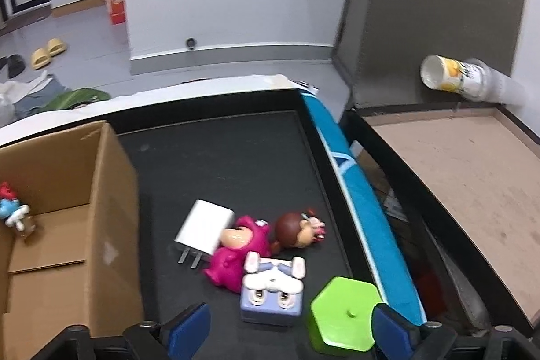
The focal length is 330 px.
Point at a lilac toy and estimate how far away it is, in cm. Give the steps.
Pixel: (274, 293)
Opposite edges: (242, 286), (302, 293)
Apparent span = √((302 - 242)² + (293 - 286)²) = 60 px
Actual span ≈ 4.4 cm
Distance = focal length × actual span / apparent span = 330 × 4.4 / 60 = 24.2 cm
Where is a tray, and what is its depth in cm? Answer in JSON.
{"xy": [236, 150], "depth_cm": 35.5}
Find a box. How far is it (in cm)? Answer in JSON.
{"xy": [113, 242], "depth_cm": 20.5}
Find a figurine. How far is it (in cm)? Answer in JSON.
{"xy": [12, 211], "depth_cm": 23.1}
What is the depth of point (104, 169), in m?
0.212
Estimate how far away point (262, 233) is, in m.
0.268
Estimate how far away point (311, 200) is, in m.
0.330
